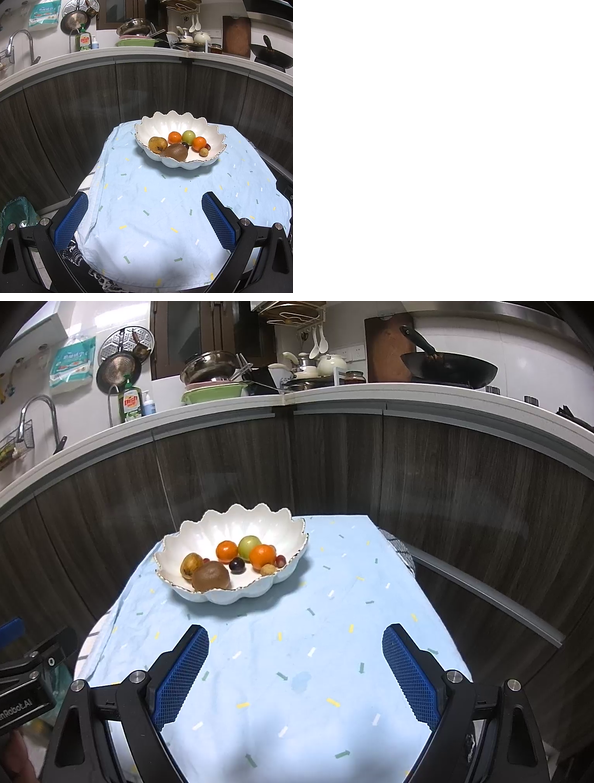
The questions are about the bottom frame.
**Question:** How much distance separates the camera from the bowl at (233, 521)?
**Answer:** 20.6 in

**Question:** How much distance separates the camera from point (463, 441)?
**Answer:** 13.7 in

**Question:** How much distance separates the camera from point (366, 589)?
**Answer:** 14.4 in

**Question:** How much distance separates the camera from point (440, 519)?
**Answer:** 18.0 in

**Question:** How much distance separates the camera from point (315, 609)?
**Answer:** 13.5 in

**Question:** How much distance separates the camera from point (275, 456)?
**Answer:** 30.9 in

